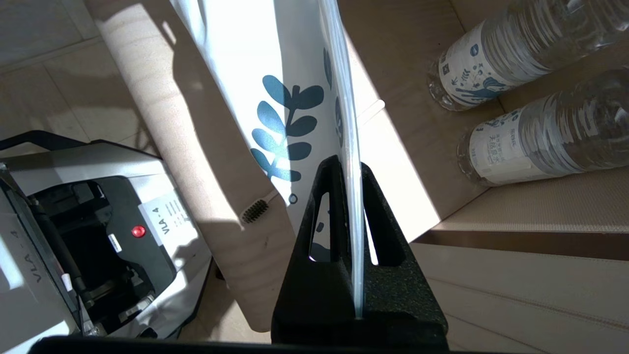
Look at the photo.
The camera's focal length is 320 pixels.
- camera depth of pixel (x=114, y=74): 0.94 metres
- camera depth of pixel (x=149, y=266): 0.68 metres
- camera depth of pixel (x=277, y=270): 0.27 metres
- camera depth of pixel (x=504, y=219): 0.26 metres
